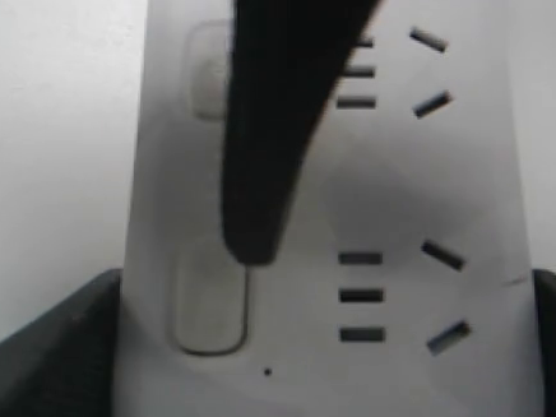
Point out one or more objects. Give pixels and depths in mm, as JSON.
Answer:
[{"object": "strip", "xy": [417, 394], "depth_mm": 103}, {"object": "end switch", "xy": [211, 306], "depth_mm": 109}]

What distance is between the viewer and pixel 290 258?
11.1 centimetres

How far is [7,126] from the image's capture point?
5.73 inches

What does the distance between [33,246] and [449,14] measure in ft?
0.325

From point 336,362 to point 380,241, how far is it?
22 mm

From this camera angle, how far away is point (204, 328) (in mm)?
108

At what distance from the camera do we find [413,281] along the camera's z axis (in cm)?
10.9

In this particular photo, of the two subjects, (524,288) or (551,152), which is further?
(551,152)

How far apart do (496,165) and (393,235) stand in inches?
0.95

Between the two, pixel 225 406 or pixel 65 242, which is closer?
pixel 225 406

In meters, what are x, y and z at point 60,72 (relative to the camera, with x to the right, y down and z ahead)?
(-0.050, -0.032, 0.149)

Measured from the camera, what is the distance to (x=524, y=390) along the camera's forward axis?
0.103 metres

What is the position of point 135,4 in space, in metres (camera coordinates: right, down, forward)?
(-0.034, -0.049, 0.153)

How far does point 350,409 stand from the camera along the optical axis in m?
0.103

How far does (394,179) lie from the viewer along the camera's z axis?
0.114 meters

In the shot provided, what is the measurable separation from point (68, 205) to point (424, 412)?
0.280 ft

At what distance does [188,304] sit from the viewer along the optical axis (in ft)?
0.360
